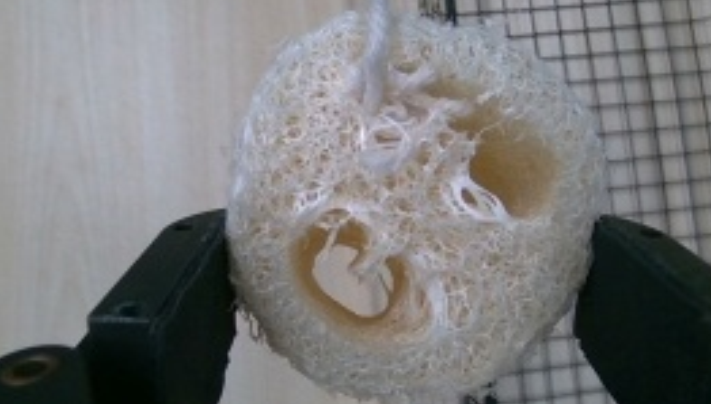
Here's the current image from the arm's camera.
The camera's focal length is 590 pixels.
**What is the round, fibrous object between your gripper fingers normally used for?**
It is normally used for scrubbing, such as washing skin or cleaning dishes.

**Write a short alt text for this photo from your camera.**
Loofah slice between two black gripper fingers

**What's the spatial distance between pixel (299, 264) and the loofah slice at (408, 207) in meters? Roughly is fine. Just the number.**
0.02

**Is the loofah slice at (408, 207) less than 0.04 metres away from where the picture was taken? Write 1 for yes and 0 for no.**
0

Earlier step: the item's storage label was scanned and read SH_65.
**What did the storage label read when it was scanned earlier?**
SH_65

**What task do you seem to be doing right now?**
You seem to be picking up or moving a loofah slice with your gripper.

